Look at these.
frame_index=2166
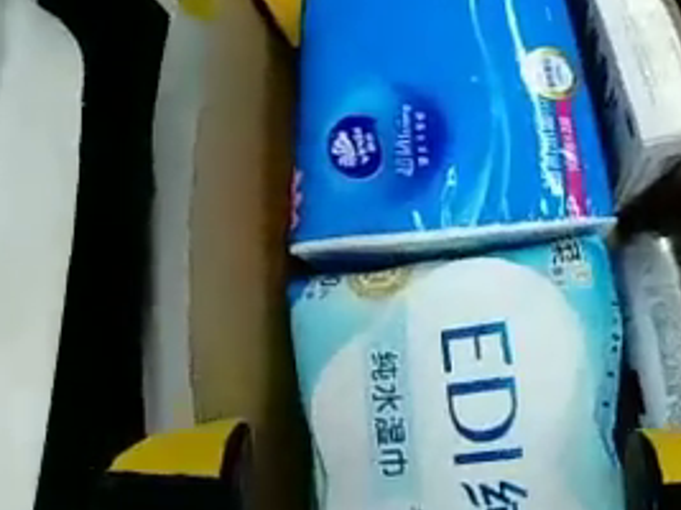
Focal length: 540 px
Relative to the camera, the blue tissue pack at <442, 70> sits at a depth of 15.5 cm.
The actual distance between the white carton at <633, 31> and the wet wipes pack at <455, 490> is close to 14.0 cm.
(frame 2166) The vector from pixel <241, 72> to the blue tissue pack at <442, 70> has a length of 6.6 cm.
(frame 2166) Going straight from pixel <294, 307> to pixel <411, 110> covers 6.8 cm.
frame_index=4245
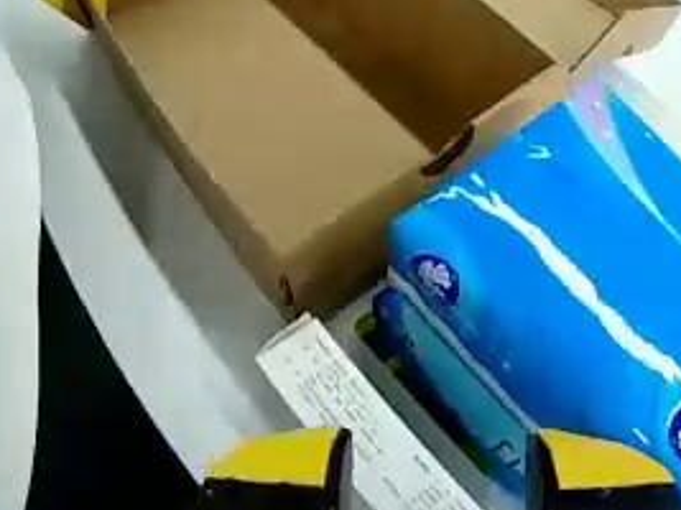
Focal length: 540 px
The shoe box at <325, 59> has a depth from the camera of 32.6 cm.
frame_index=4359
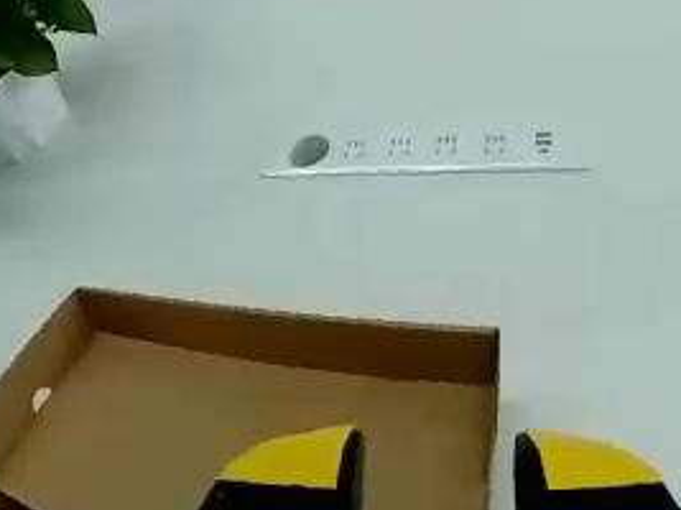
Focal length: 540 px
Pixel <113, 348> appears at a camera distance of 36.5 cm.
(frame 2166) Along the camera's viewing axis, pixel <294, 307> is 15.8 cm out.
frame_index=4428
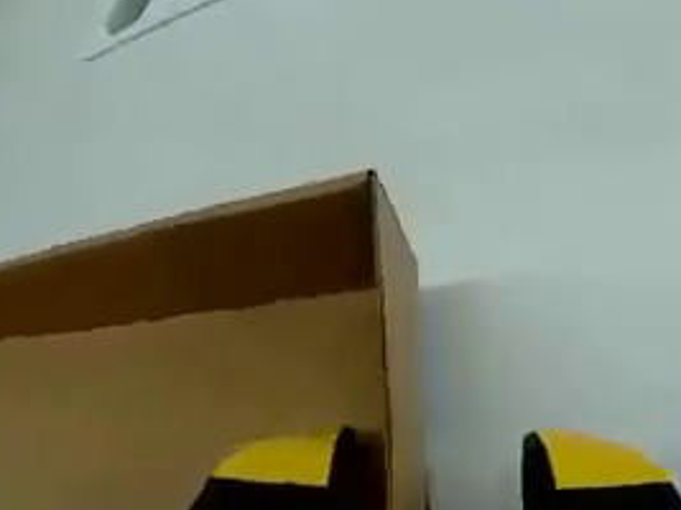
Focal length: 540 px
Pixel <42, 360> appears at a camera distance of 19.2 cm.
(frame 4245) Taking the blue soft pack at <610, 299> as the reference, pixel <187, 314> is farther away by 12.7 cm.
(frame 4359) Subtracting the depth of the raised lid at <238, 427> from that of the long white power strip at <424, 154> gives 15.5 cm.
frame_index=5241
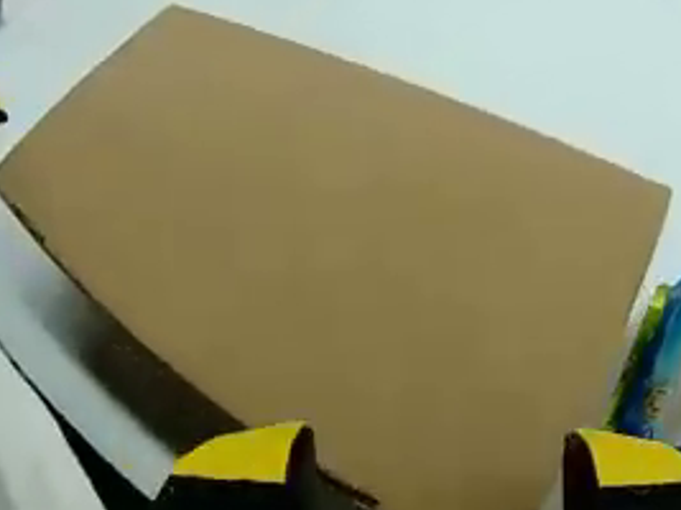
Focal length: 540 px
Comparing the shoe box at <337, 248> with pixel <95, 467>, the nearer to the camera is the shoe box at <337, 248>.
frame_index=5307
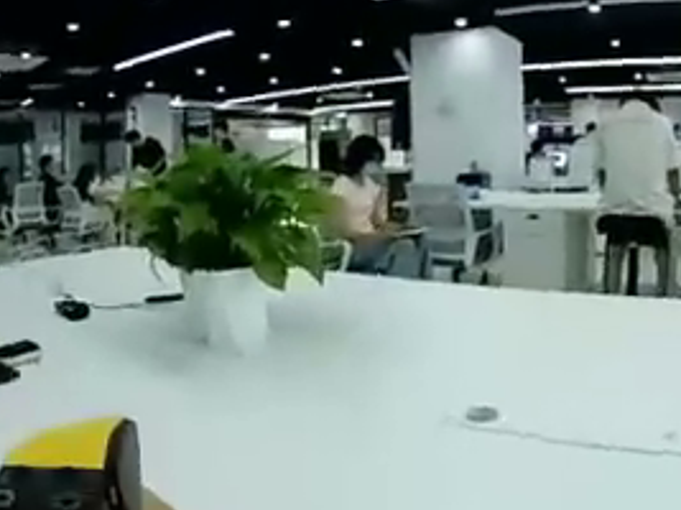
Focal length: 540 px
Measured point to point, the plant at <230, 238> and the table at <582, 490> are 58.1 cm apart.
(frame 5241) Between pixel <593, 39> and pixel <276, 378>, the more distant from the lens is pixel <593, 39>.
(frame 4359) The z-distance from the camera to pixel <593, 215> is 37.2 cm.
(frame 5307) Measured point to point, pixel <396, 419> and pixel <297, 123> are 493.9 cm apart.
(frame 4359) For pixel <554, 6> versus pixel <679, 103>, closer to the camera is pixel <679, 103>.
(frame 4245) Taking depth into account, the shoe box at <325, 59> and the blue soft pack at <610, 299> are 25.0 cm apart.
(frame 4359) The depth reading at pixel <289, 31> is 65.0 cm.
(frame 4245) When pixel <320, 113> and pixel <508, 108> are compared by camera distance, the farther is pixel <320, 113>.
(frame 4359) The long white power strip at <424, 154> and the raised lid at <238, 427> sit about 27.9 cm from each other.
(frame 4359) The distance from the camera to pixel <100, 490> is 27.2 cm.
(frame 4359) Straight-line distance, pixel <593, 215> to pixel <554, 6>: 31.5 cm.
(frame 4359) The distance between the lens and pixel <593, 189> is 38.5 cm.
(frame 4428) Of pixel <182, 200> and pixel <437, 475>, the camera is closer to pixel <437, 475>.
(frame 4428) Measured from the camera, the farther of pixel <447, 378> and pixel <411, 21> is pixel <411, 21>.
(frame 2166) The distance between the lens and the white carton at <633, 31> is 13.5 cm.
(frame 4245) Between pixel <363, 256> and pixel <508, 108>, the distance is 8.7 cm.
